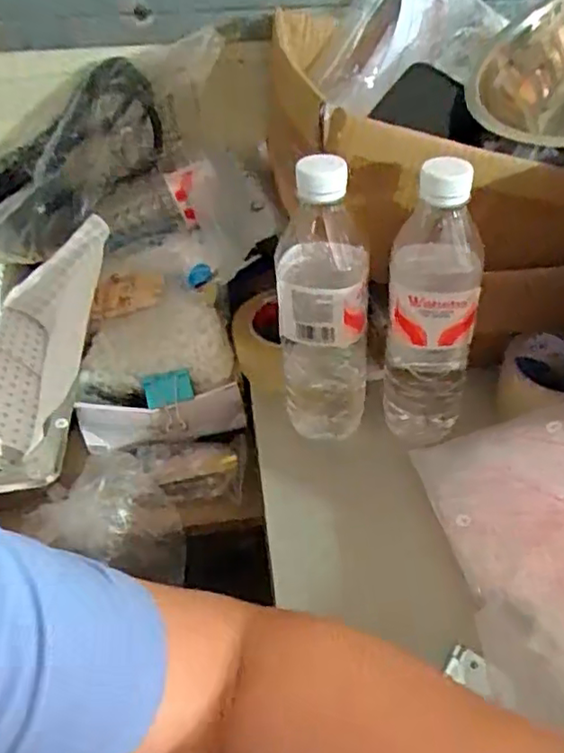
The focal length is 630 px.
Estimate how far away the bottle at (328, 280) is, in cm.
47.1
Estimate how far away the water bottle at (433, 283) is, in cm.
47.1
